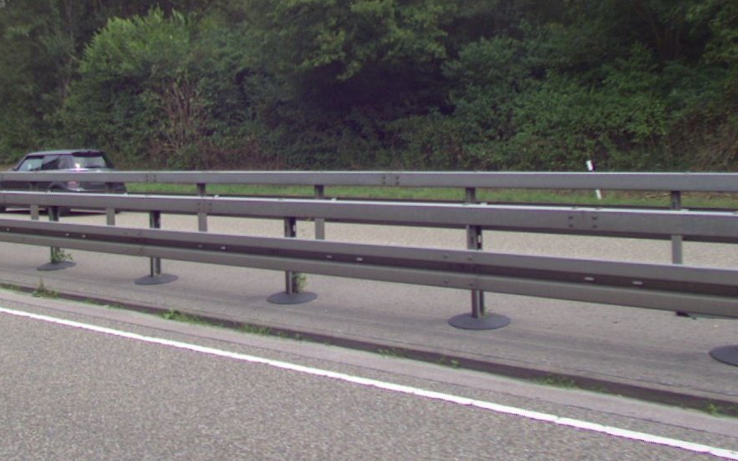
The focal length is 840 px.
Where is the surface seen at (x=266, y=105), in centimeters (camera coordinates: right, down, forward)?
(-386, -455, 3112)

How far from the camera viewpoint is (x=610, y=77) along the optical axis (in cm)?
2378

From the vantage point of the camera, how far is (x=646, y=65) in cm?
2333

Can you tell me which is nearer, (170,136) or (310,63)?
(310,63)

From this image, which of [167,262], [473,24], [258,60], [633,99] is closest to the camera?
[167,262]

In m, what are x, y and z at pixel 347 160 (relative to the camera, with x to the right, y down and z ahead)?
(-0.78, -2.32, 28.72)

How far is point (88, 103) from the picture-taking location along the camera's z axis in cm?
3793

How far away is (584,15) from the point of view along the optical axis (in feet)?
89.9

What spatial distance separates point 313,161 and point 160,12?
20966 mm

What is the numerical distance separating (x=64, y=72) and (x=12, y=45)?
4119 mm

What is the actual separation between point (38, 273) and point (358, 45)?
2098 centimetres

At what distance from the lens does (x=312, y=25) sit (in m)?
26.8

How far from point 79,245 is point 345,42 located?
16787 millimetres

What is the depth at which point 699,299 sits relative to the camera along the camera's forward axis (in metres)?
5.92

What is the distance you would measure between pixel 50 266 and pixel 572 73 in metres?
18.1

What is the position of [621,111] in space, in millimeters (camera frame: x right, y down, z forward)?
(6651, -3137, 23364)

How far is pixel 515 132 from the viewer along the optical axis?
25.2m

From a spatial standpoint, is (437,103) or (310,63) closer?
(310,63)

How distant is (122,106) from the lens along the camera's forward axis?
35.4m

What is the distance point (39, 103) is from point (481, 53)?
25.4 meters

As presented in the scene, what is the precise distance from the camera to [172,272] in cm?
985

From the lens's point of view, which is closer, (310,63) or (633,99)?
(633,99)

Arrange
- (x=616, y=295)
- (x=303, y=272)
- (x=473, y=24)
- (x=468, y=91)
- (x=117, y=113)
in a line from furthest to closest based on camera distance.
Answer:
(x=117, y=113), (x=473, y=24), (x=468, y=91), (x=303, y=272), (x=616, y=295)
